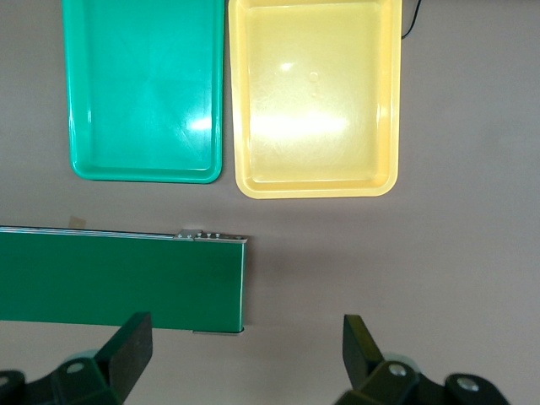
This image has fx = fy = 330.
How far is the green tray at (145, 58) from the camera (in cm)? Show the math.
Actual span ≈ 25.3 cm
Edges: (67, 91), (222, 91)
Span in the image = 222 − 67 = 155 px
Distance = focal length × actual span / span in the image = 330 × 25.3 / 155 = 53.9 cm
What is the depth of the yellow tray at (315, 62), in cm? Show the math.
Actual span ≈ 26.3 cm
Edges: (233, 99), (398, 99)
Span in the image = 398 − 233 = 165 px
Distance = focal length × actual span / span in the image = 330 × 26.3 / 165 = 52.6 cm
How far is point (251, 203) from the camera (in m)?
0.57
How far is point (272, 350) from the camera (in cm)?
60.2
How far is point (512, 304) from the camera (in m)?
0.58
